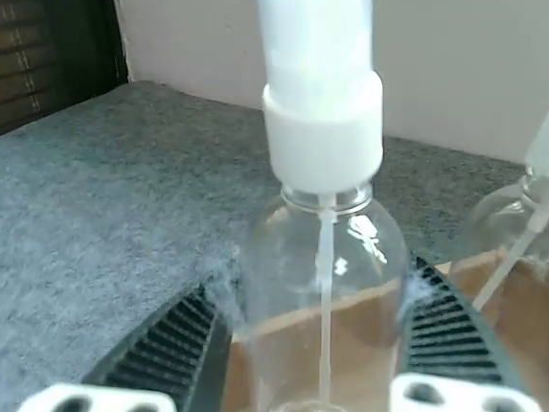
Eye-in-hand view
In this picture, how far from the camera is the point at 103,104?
approximately 43.7 centimetres
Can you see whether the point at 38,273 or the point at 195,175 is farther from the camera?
the point at 195,175
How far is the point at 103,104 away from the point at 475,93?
approximately 34.2 centimetres
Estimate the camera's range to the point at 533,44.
approximately 28.7 centimetres
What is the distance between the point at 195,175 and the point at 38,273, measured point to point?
approximately 12.6 centimetres
